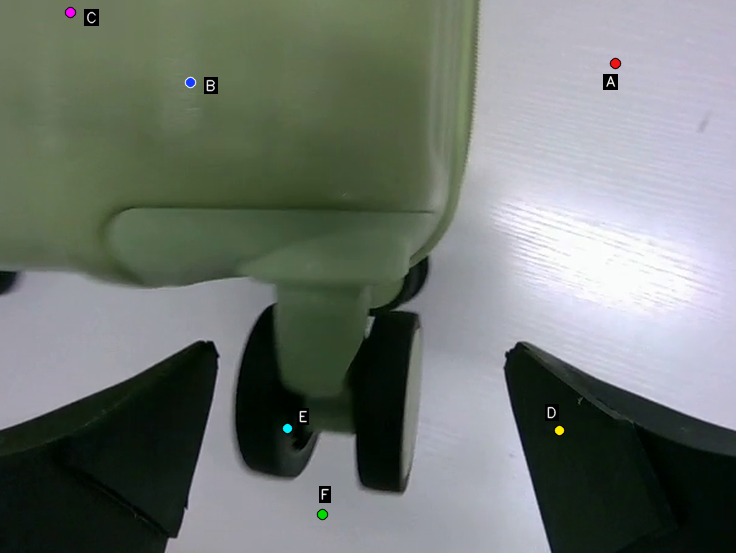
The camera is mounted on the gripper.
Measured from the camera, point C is 0.10m away.
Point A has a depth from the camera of 0.30m.
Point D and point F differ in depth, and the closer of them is point D.
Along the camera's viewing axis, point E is 0.14m out.
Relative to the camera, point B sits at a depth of 0.11m.
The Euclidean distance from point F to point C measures 0.36m.
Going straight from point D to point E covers 0.07m.
